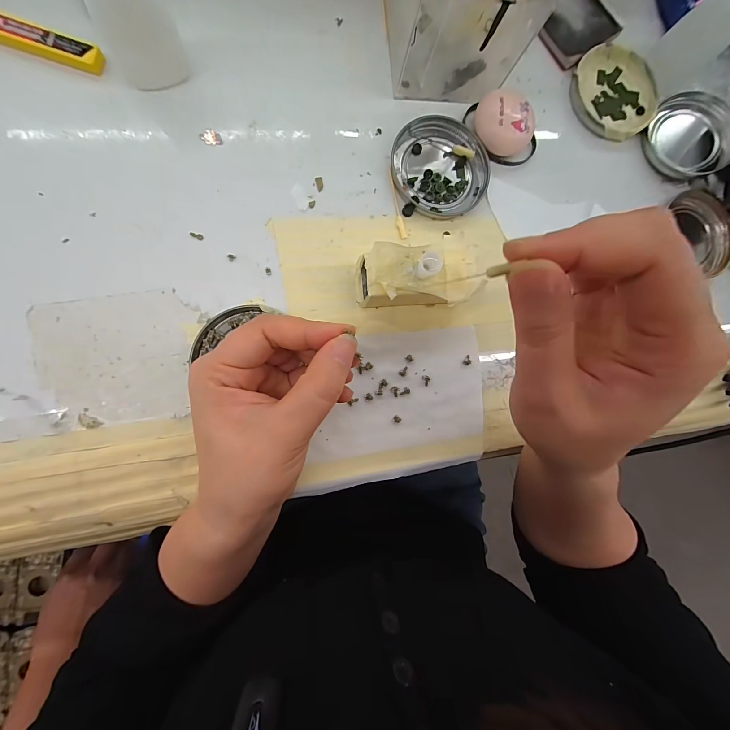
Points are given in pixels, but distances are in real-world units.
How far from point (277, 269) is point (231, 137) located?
10.2 cm

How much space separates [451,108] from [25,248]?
0.330 meters

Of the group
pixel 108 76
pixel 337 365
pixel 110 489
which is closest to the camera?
pixel 337 365

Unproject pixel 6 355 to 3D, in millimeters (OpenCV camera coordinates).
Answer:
(-230, -6, 204)

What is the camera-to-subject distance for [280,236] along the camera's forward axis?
234 millimetres

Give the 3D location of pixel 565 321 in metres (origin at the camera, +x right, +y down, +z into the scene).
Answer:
(0.070, -0.015, 0.112)

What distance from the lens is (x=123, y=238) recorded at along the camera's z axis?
218mm

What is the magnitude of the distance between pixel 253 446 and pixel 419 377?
0.452 feet

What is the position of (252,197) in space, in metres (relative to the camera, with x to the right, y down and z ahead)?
(-0.083, -0.123, 0.233)

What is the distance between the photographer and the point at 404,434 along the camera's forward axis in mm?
241

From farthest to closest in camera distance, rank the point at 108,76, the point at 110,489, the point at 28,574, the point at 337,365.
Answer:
the point at 28,574 > the point at 108,76 > the point at 110,489 > the point at 337,365

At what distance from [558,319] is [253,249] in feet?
0.665

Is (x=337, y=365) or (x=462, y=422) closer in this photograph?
(x=337, y=365)

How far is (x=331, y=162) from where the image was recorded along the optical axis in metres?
0.244

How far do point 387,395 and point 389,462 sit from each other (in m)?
0.051

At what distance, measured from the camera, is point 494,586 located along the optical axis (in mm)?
252

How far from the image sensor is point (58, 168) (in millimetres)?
211

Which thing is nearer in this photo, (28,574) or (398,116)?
(398,116)

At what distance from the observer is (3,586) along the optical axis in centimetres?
42.2

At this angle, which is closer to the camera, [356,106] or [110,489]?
[110,489]

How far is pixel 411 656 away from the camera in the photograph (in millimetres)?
181

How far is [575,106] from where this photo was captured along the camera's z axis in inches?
11.02

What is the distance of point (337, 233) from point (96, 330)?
0.179 m
